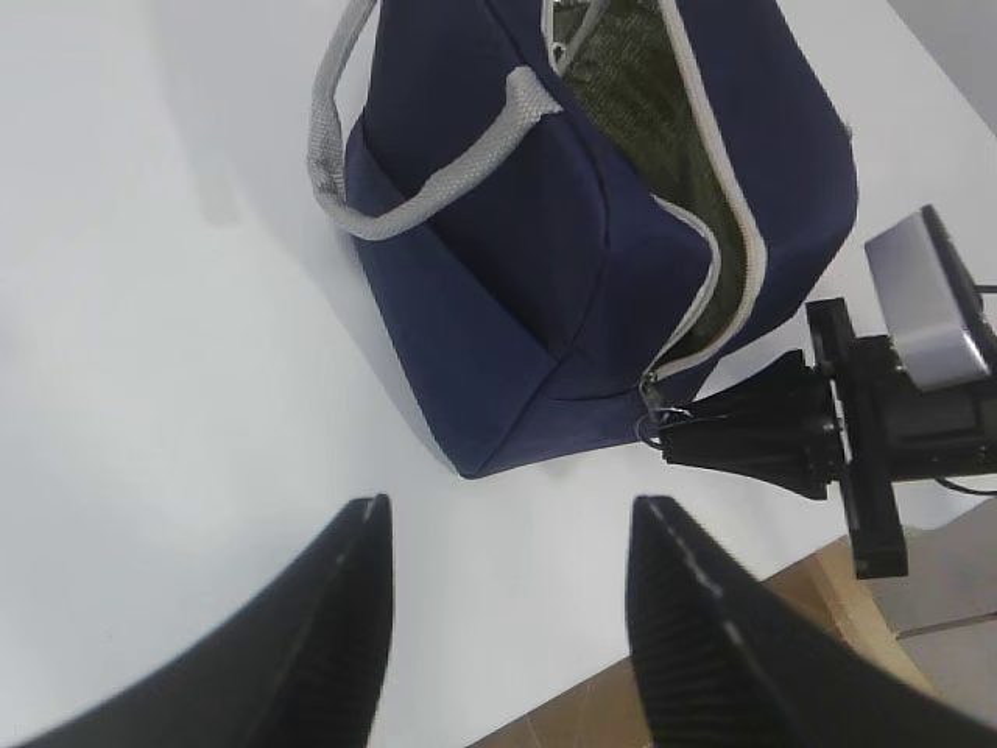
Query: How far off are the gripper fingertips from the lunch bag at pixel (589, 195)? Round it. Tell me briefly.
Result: approx 7 in
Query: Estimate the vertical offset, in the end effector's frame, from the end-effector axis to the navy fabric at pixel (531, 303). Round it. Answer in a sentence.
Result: The gripper should go 1 in down.
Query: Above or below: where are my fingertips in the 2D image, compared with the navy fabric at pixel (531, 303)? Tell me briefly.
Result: In the 2D image, the fingertips are below the navy fabric at pixel (531, 303).
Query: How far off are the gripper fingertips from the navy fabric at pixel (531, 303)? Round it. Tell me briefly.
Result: approx 8 in
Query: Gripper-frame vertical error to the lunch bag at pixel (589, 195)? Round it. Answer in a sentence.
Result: You'd move 1 in up.
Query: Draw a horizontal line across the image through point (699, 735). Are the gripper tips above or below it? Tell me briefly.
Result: The gripper tips appear above point (699, 735) in the image.
